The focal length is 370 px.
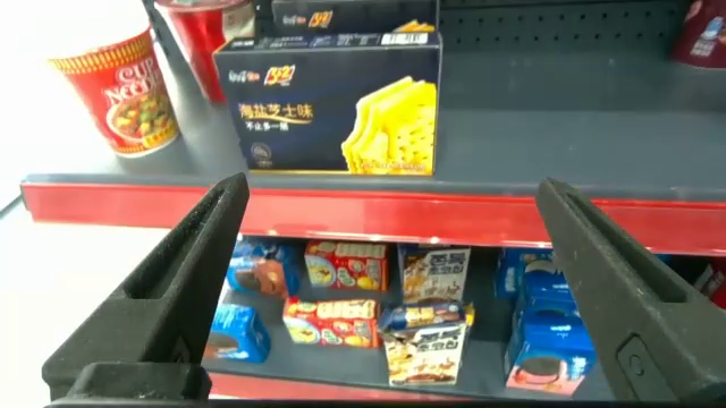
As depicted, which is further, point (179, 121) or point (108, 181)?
point (179, 121)

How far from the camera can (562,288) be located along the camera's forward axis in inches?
21.31

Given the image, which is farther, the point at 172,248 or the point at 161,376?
the point at 172,248

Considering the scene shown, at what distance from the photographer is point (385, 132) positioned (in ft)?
0.94

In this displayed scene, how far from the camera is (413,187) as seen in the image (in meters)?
0.30

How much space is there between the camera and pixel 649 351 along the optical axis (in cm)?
7.2

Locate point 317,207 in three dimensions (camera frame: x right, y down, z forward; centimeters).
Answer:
(-3.9, 0.0, 31.3)

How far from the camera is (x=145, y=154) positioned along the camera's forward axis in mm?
361

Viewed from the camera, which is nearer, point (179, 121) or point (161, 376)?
point (161, 376)

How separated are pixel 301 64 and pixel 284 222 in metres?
0.13

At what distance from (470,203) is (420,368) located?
345mm

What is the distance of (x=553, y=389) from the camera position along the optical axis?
0.55 metres

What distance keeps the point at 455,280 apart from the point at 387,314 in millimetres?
181

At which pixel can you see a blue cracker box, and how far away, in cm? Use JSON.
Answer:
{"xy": [335, 102], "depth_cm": 27.6}

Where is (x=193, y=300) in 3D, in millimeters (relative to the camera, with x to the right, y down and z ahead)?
(-39, 22, 85)

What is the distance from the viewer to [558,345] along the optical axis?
48.2 centimetres

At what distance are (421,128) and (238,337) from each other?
46.6 centimetres

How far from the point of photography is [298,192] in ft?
1.02
